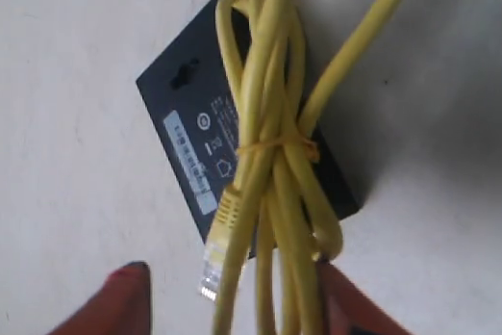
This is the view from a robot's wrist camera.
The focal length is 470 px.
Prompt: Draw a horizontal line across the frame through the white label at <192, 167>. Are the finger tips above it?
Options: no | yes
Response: no

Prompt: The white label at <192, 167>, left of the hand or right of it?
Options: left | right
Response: left

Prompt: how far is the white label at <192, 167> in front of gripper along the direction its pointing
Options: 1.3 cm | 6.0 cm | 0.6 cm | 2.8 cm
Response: 6.0 cm

